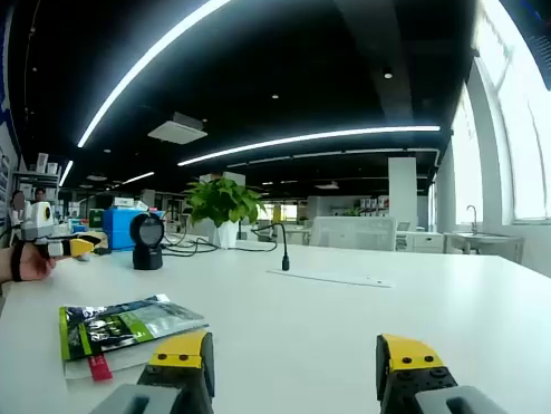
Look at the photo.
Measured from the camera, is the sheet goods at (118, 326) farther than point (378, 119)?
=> no
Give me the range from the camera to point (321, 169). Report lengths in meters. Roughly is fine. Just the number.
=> 5.29
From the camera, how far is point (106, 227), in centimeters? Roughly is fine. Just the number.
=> 73
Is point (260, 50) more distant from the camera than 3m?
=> no
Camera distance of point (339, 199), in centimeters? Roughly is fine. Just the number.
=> 513
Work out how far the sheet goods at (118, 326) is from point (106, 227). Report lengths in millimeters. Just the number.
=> 749
